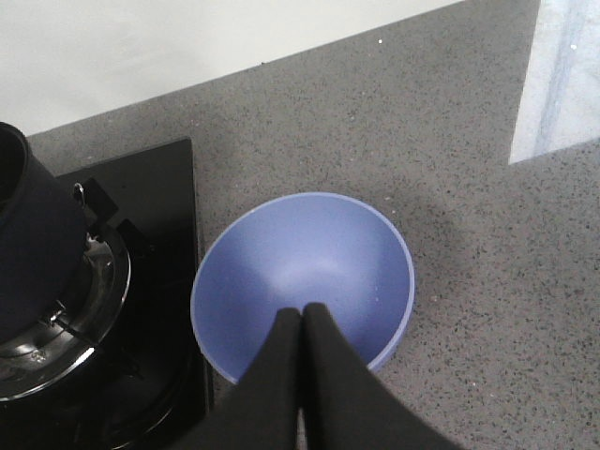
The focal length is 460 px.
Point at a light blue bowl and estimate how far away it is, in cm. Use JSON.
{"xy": [303, 248], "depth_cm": 37.6}
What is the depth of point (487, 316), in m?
0.34
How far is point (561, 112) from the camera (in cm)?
44.3
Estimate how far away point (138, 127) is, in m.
0.56
